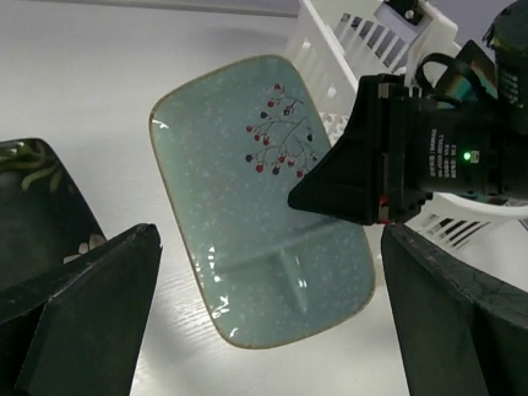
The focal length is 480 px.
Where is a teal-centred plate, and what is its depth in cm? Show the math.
Position in the image: (282, 274)
Edge pixels: (210, 74), (310, 335)
Apparent size = √((310 − 210)² + (335 − 74)²) = 280 px
Real size ≈ 20.6 cm
Distance = focal length × real size ÷ apparent size = 480 × 20.6 ÷ 280 = 35.3 cm
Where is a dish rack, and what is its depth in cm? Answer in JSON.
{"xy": [339, 19], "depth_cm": 69.3}
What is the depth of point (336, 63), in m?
0.54
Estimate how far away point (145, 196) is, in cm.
50.5
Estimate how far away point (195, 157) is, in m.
0.36
